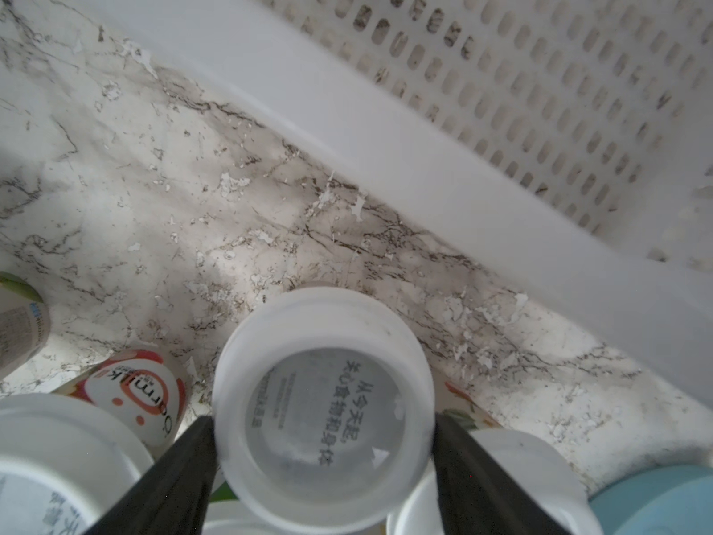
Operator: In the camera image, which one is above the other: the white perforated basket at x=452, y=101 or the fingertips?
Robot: The white perforated basket at x=452, y=101.
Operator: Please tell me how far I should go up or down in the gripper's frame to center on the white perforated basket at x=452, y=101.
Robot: 3.5 inches up.
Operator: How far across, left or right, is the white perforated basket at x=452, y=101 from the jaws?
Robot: 2.5 inches to the right.
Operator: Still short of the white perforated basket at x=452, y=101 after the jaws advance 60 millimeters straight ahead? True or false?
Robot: True.
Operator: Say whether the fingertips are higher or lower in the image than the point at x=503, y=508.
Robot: Higher.
